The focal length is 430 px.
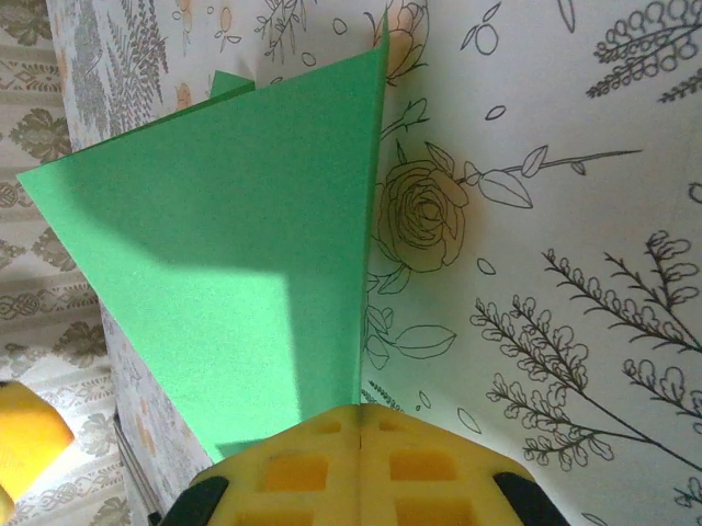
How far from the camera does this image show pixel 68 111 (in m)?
0.472

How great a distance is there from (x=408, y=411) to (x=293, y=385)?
0.104ft

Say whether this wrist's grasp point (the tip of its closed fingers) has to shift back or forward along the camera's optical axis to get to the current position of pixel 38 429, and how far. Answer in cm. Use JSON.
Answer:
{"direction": "forward", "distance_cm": 5.3}

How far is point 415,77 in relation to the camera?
3.68 inches

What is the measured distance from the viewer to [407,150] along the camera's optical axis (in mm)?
99

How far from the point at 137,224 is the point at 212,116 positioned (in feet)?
0.109

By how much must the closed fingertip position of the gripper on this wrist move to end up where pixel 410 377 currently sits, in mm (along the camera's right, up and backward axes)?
(13, 6, -18)

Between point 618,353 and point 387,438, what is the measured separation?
0.041 metres

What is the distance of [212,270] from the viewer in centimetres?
10.1

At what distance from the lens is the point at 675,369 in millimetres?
65

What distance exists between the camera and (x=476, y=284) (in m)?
0.090

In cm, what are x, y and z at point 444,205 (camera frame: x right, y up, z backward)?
(2.0, 1.2, -9.3)

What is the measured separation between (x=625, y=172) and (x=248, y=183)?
69 millimetres

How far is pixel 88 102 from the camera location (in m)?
0.381

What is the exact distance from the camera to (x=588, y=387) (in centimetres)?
7.5

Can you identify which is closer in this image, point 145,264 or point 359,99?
point 359,99

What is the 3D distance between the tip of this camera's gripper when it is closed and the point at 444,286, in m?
0.036

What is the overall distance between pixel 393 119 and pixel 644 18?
0.052m

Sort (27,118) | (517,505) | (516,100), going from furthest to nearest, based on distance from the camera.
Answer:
(27,118)
(516,100)
(517,505)

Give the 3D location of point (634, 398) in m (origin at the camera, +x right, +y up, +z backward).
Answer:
(0.046, -0.022, -0.070)

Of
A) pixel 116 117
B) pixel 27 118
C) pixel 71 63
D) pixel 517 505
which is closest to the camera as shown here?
pixel 517 505

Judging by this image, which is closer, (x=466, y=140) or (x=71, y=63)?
(x=466, y=140)

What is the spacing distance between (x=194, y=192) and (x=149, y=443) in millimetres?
423

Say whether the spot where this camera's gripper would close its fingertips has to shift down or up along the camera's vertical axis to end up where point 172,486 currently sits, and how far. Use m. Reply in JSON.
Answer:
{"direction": "down", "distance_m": 0.162}

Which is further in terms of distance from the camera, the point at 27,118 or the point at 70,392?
the point at 70,392

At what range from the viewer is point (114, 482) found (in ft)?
2.118

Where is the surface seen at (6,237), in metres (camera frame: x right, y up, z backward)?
(-0.435, 0.032, -0.529)
